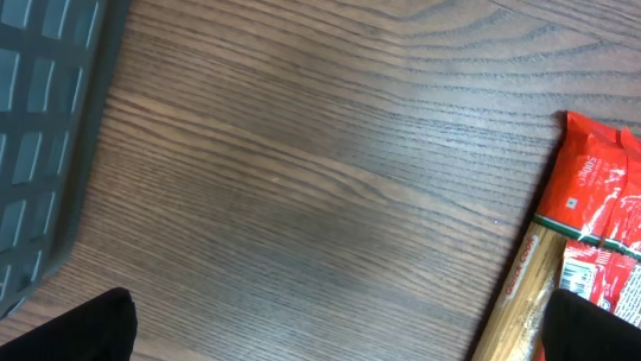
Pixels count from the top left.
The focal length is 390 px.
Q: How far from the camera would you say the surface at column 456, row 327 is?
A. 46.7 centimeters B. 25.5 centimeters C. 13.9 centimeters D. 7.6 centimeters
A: B
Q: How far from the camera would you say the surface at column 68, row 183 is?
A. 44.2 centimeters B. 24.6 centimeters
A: B
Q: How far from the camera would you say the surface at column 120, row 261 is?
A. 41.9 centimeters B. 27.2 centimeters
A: B
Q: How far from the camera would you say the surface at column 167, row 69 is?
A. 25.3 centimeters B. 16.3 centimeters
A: A
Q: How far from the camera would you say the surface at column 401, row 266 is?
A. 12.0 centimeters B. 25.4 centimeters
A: B
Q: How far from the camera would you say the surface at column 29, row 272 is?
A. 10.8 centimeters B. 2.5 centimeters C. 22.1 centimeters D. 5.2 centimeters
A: C
